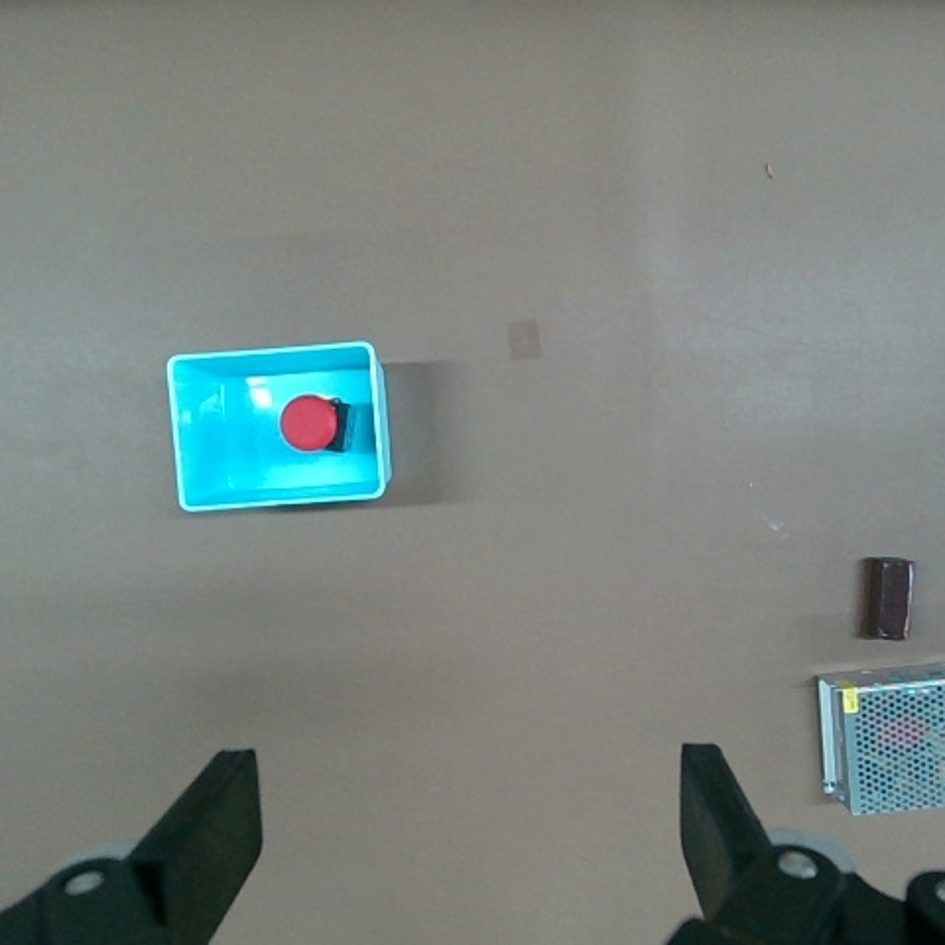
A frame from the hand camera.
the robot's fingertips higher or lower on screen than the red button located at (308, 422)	lower
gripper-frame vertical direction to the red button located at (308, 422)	up
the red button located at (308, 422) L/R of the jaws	left
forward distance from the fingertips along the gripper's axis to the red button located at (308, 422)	362 mm
